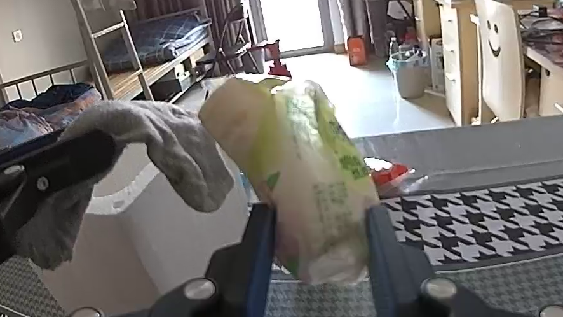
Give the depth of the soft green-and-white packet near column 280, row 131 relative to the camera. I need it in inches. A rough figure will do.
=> roughly 5 in
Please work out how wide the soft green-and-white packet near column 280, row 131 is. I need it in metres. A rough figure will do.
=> roughly 0.04 m
